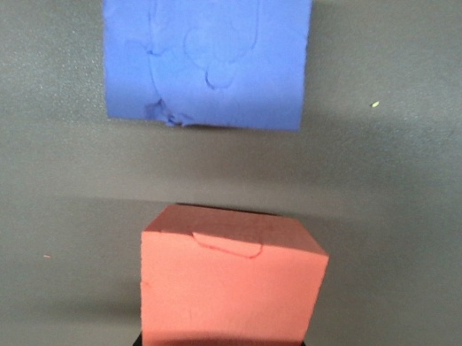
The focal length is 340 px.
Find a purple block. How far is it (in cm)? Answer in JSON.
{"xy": [206, 60], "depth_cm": 10.3}
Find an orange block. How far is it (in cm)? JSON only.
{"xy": [228, 305], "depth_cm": 12.1}
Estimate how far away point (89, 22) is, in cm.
14.9
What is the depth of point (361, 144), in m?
0.172
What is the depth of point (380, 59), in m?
0.161
